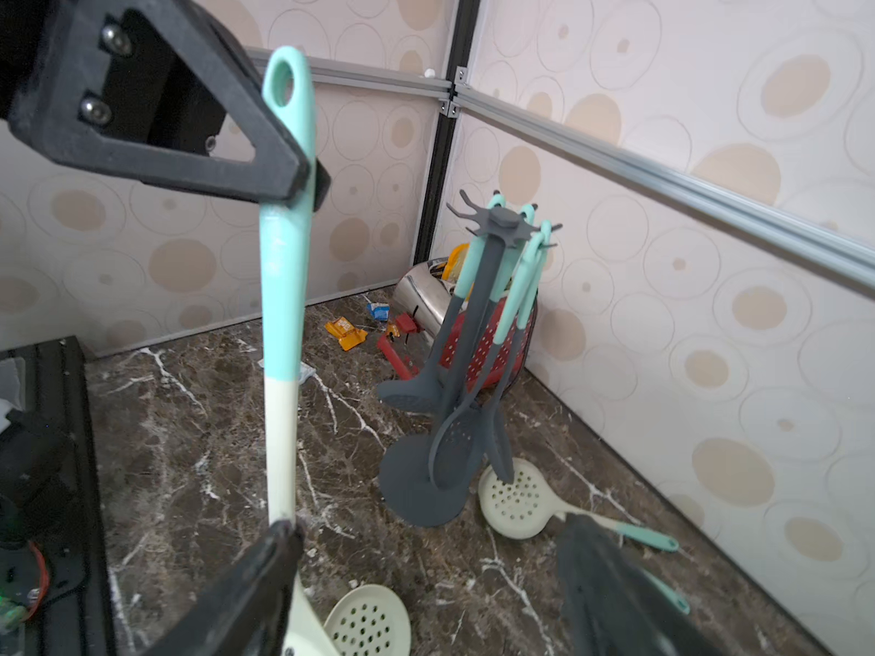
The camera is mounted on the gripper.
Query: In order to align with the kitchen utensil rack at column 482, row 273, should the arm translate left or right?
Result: right
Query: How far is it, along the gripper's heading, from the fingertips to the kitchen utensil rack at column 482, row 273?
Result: approx. 26.5 centimeters
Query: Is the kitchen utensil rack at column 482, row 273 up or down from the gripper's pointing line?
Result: down
